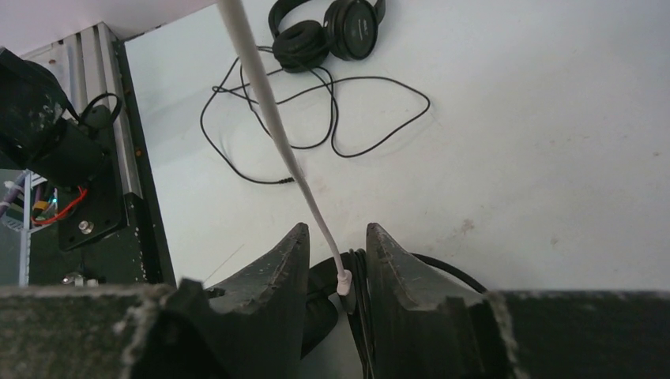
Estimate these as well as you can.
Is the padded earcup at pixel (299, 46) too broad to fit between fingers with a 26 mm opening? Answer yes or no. Yes.
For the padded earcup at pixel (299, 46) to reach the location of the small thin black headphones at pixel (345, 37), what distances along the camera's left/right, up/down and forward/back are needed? Right by 53 mm, up by 8 mm, back by 7 mm.
